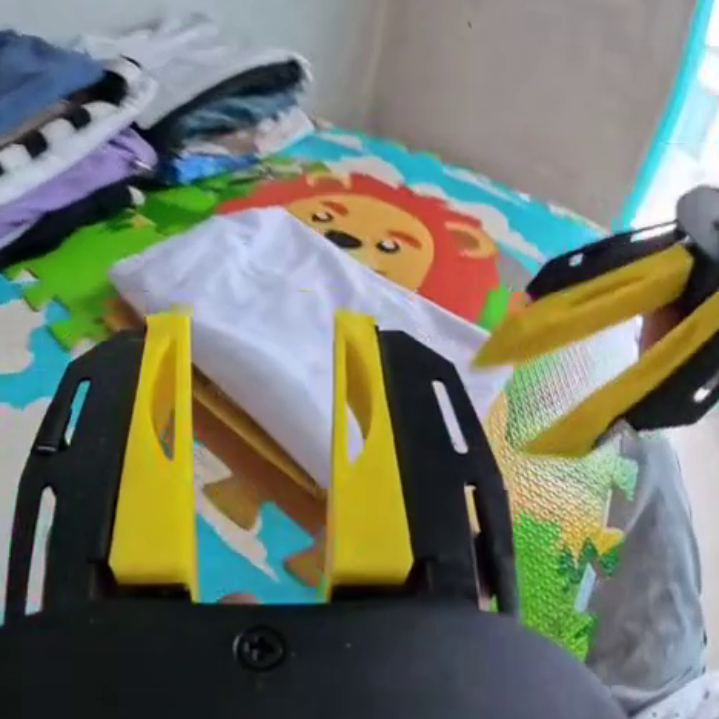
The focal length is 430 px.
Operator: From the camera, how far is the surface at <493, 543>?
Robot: 0.074m
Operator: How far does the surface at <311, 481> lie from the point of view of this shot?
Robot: 0.285m
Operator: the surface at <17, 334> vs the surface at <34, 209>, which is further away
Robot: the surface at <34, 209>
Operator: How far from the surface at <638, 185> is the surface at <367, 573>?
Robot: 1.646m
